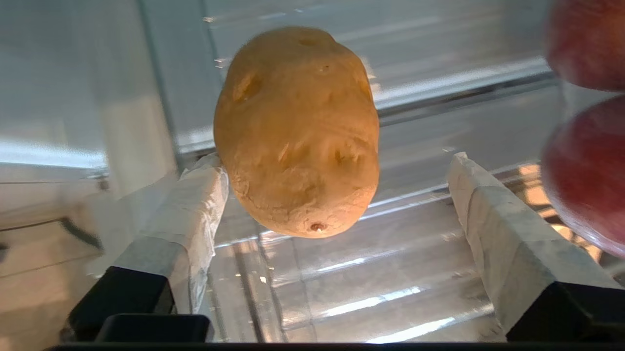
* **the point at x=129, y=262 z distance from camera:** 7.2 cm
* **the point at x=78, y=38 → the point at x=548, y=248 length:** 15.5 cm
* **measured depth of the point at x=540, y=236:** 8.0 cm
* **real distance the point at x=152, y=240 to the point at x=91, y=84:** 6.7 cm
* **estimated depth of the point at x=152, y=240:** 7.9 cm
* **spatial distance the point at x=540, y=236 to the point at x=130, y=187:** 12.8 cm
* **the point at x=78, y=38 depth (from camera):** 10.6 cm
